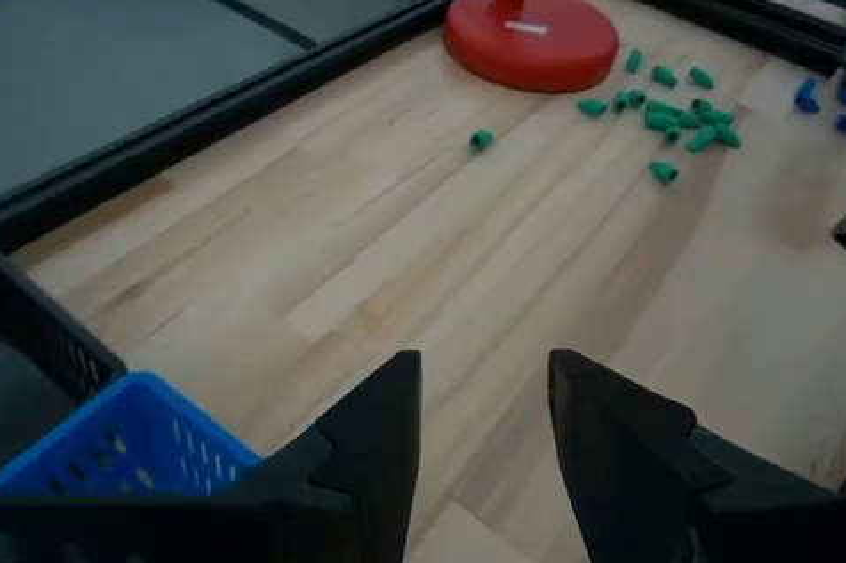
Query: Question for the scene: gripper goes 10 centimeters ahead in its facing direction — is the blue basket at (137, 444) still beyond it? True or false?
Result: False.
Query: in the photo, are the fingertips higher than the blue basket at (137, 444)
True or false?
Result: True.
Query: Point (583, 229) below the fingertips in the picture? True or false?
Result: False.
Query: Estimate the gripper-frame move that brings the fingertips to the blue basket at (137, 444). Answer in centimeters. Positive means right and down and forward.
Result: (-12, 7, 8)
